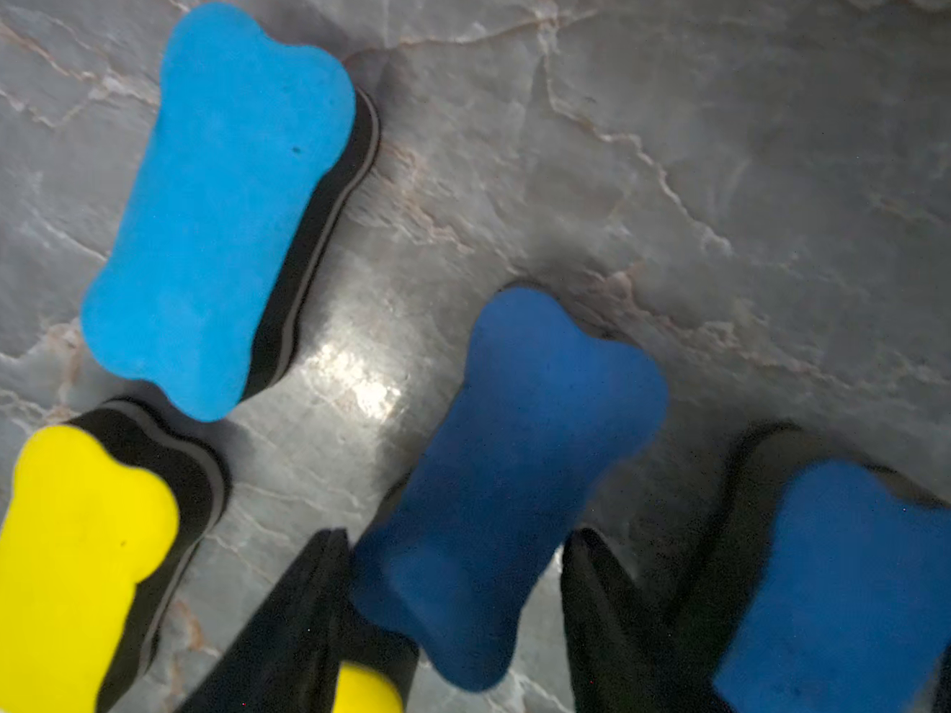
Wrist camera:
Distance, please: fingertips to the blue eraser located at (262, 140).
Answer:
about 8.4 centimetres
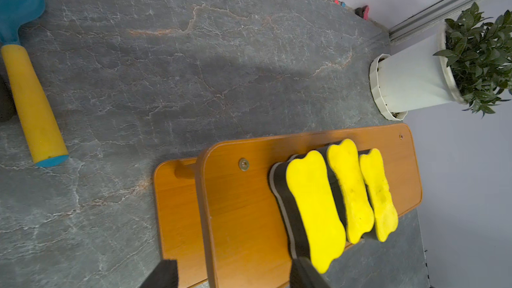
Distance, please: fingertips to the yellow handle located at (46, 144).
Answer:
about 18.8 centimetres
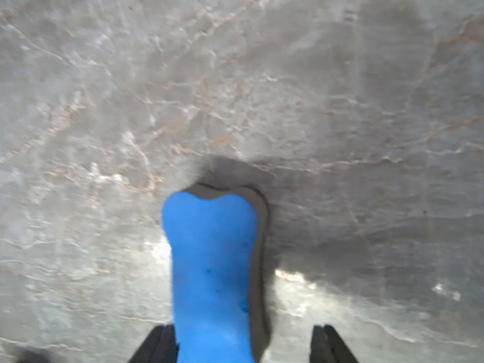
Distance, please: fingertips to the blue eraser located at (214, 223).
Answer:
about 3.7 centimetres
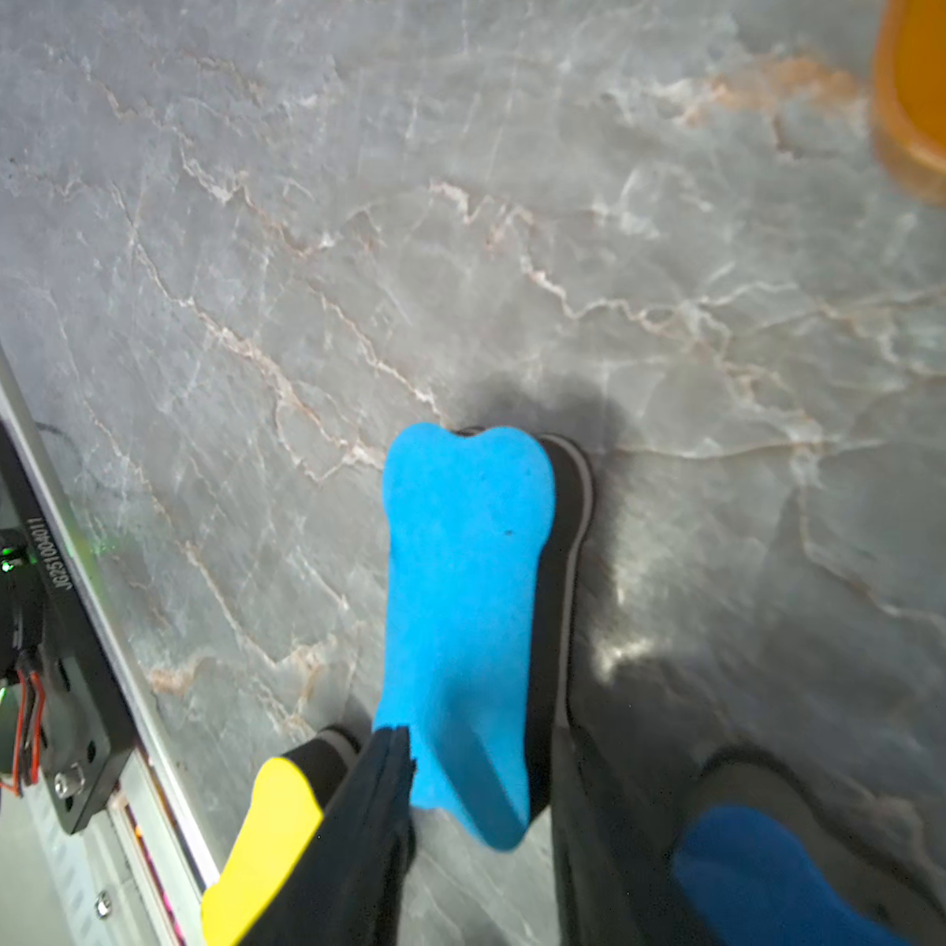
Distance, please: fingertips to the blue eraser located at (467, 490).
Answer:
about 4.6 centimetres
